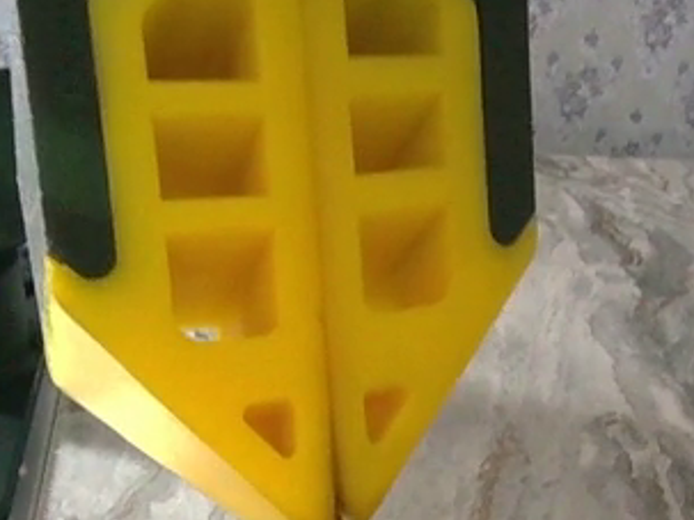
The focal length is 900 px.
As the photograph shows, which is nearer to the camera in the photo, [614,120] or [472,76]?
[472,76]

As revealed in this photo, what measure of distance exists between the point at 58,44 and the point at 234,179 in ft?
0.069

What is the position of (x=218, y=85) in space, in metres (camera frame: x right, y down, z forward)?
(-0.012, -0.016, 0.085)

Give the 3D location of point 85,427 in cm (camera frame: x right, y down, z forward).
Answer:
(-12.0, 7.8, 41.5)

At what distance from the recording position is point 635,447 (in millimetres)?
434

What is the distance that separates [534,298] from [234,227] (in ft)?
1.536

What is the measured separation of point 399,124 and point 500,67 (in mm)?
13

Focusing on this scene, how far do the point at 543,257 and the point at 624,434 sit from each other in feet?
0.536

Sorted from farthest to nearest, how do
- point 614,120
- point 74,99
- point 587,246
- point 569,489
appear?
1. point 614,120
2. point 587,246
3. point 569,489
4. point 74,99

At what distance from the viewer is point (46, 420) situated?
1.365 ft

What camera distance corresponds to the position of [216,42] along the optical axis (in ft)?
0.296

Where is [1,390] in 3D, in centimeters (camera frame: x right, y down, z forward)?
(-15.9, 6.0, 41.6)

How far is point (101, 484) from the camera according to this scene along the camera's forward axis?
0.386 meters

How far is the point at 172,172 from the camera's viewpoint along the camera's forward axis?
3.46 inches

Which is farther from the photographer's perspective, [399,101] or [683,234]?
[683,234]

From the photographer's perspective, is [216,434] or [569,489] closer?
[216,434]

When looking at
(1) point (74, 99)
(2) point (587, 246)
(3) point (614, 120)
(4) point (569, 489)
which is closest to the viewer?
(1) point (74, 99)

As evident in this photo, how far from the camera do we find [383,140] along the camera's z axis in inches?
3.75

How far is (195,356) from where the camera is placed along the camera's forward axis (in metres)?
0.084

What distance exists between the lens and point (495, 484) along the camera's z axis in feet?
1.330

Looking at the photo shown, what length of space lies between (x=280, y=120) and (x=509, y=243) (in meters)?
0.028

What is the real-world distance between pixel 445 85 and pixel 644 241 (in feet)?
1.802

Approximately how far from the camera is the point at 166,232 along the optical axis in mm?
83
